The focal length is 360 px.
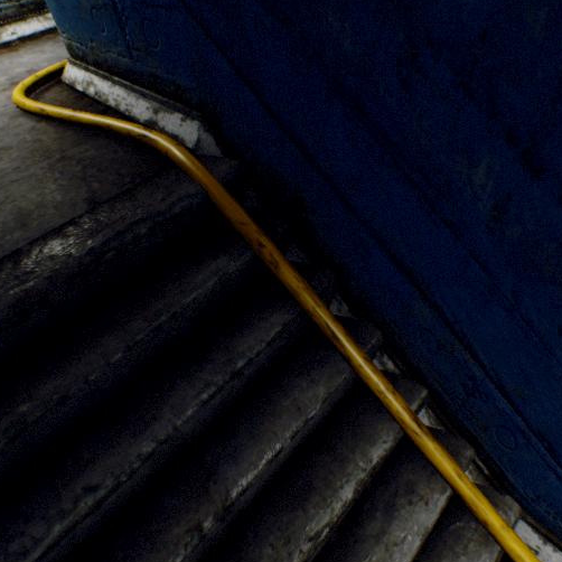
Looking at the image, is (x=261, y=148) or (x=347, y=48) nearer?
(x=347, y=48)

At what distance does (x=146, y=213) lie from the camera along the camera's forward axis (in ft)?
4.38

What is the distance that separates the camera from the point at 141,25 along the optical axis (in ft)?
4.71

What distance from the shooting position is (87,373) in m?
1.13

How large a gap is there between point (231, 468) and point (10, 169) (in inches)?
67.8

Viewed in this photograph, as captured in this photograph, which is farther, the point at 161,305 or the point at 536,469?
the point at 536,469

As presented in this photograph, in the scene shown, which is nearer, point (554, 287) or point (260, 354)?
point (554, 287)

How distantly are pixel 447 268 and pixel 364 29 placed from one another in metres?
0.70

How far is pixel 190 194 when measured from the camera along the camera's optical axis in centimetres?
141

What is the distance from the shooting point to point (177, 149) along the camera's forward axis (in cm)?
149

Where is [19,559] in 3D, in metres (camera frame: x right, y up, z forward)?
(-0.72, -0.76, 0.99)

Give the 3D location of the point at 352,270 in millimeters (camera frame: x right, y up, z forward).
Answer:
(279, 48, 1467)

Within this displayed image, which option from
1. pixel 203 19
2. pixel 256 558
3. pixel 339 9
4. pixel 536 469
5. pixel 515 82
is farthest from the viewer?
pixel 536 469

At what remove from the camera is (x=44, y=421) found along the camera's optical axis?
1073 mm

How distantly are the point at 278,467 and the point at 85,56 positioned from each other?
97.3 inches

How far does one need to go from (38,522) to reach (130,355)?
20.0 inches

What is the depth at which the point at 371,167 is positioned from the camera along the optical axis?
3.55 ft

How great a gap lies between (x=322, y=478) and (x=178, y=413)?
0.60 meters

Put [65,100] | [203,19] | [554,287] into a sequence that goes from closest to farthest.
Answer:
[554,287] < [203,19] < [65,100]

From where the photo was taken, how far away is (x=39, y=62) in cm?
274

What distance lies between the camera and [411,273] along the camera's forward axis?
4.09 ft

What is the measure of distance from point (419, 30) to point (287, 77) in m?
0.43

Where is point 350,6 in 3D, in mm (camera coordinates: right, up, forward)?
(165, 657, 824)
